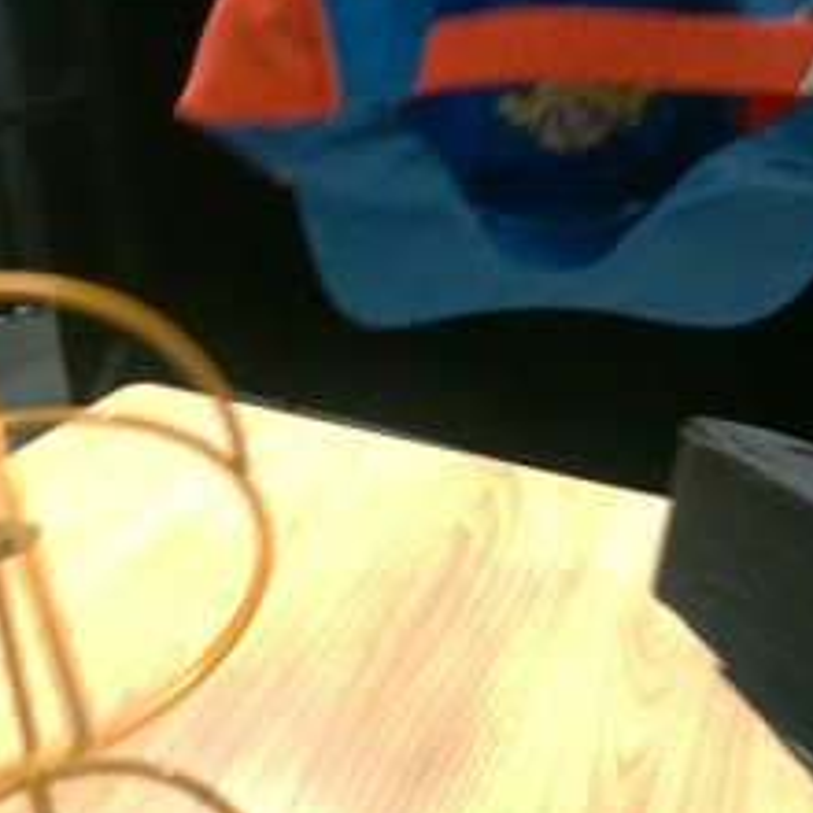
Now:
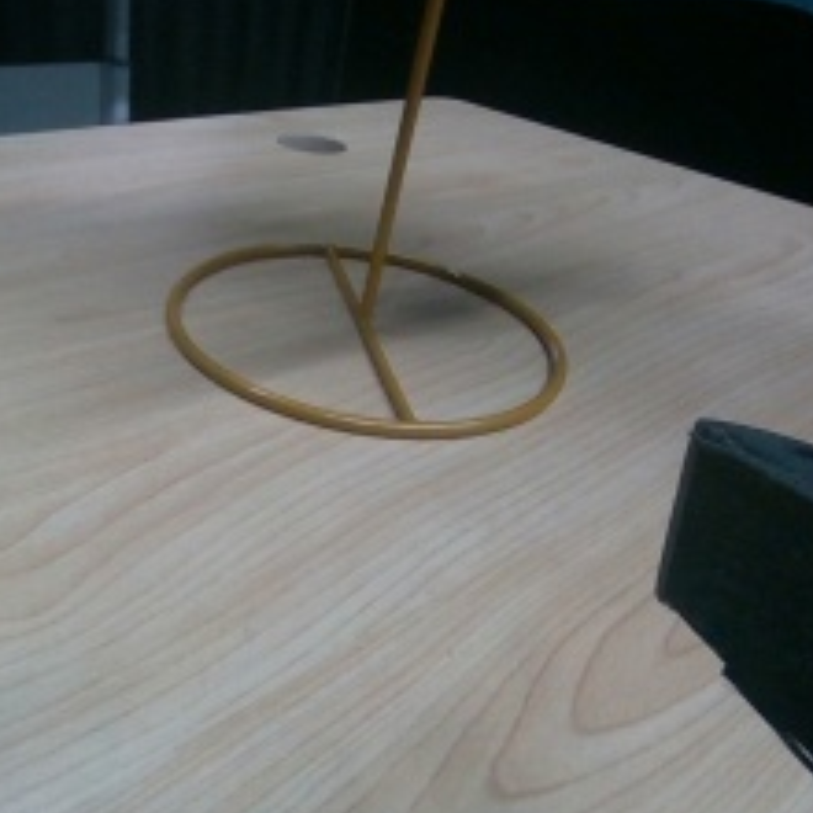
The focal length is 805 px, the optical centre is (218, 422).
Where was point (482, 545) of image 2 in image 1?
out of view
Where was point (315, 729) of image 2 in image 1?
out of view
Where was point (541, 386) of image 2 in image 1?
out of view
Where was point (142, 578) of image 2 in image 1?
out of view
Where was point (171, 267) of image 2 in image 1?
out of view
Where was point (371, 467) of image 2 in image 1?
out of view
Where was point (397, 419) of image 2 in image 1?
out of view
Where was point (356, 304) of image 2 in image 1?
out of view
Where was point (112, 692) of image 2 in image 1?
out of view
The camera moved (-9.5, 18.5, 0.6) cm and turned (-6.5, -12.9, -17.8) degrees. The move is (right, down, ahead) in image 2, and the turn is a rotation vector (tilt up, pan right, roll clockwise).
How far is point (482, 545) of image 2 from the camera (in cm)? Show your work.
Same point in image 1: out of view, so can't triangulate
Estimated depth: about 22.5 cm
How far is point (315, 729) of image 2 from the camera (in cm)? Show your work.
Same point in image 1: out of view, so can't triangulate
Estimated depth: about 17.0 cm
